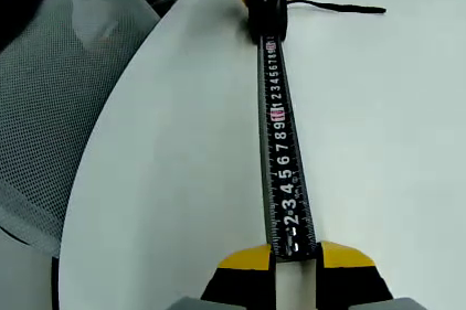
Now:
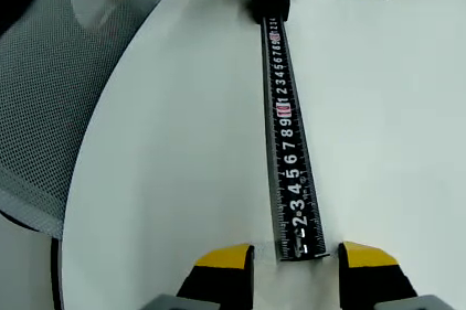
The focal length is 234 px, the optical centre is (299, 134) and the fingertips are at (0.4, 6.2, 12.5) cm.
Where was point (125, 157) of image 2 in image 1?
[123, 175]
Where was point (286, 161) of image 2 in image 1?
[279, 162]
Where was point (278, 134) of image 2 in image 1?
[272, 136]
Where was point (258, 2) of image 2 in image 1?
[255, 21]
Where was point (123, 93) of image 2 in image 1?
[122, 110]
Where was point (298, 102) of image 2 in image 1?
[292, 106]
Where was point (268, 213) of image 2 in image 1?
[261, 212]
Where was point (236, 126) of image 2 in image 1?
[232, 144]
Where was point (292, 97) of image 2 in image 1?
[286, 101]
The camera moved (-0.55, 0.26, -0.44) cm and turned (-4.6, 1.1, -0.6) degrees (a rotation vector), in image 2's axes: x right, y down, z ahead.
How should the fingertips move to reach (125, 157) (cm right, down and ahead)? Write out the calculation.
In image 1: (123, 175)
Lens distortion: too large to triangulate
Estimated depth ≈ 15.5 cm
Right of the camera ≈ -14.5 cm
Down from the camera ≈ 1.9 cm
Offset = (right, down, depth) - fingertips = (-14.5, 1.9, 15.5) - (0.4, 6.2, 12.5) = (-14.9, -4.3, 3.0) cm
Between the fingers? no
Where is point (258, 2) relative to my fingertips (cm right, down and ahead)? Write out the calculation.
In image 1: (255, 21)
Lens distortion: too large to triangulate
Estimated depth ≈ 23.0 cm
Right of the camera ≈ -4.5 cm
Down from the camera ≈ -14.9 cm
Offset = (right, down, depth) - fingertips = (-4.5, -14.9, 23.0) - (0.4, 6.2, 12.5) = (-4.9, -21.1, 10.5) cm
Between the fingers? no
